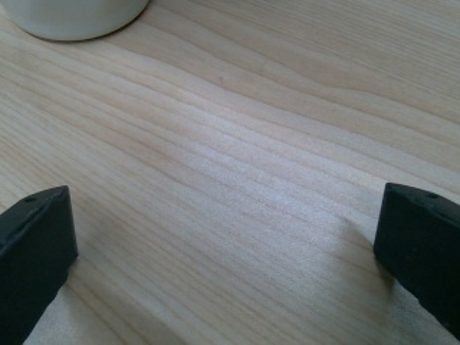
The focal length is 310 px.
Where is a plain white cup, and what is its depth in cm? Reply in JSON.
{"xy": [55, 19], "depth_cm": 12.5}
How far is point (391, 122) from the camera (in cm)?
11.9
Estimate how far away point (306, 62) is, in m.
0.13
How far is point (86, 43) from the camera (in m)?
0.14
